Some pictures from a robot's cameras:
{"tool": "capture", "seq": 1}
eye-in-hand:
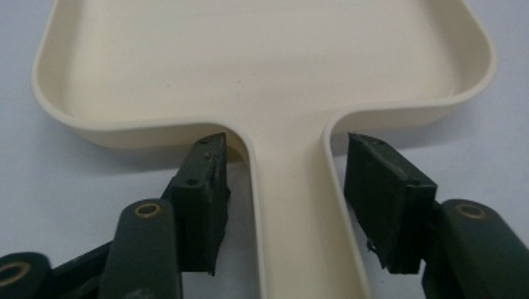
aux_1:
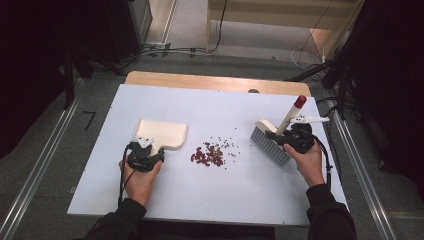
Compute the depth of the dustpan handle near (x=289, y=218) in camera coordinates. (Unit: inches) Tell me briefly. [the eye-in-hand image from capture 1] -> Depth: 4.2 inches.
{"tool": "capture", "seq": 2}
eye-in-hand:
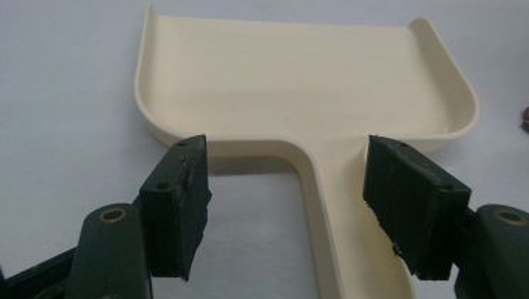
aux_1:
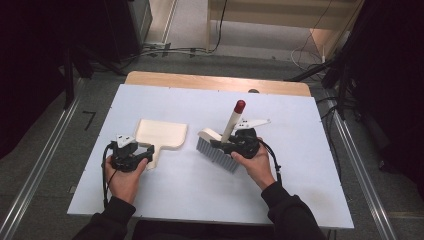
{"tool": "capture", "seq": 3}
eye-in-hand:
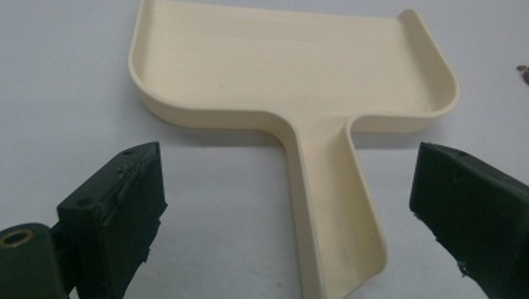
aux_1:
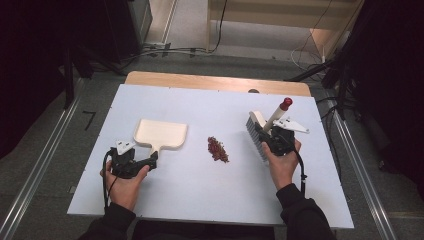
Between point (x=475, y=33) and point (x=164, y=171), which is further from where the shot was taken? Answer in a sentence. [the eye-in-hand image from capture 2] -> Point (x=475, y=33) is more distant.
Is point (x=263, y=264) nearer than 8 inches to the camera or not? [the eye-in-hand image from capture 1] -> yes
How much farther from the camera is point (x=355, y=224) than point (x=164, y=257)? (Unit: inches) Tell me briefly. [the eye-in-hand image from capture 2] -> About 2.6 inches further away.
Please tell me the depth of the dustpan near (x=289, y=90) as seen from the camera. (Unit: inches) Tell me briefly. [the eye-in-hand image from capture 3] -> 6.9 inches, roughly.
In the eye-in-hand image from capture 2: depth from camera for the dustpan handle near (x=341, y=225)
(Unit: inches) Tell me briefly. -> Around 5.4 inches.
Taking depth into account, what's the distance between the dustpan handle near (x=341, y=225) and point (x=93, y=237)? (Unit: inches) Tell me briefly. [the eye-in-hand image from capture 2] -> Around 4.1 inches, point to point.
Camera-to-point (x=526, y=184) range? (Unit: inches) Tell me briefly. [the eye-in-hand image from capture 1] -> Roughly 4.5 inches from the viewpoint.
